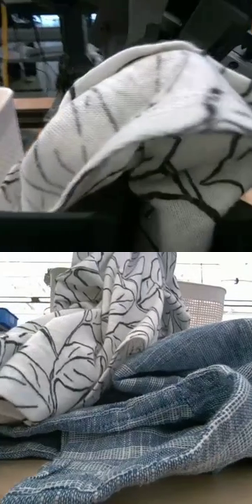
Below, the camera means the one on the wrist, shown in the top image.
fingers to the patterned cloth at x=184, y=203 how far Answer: 4.3 cm
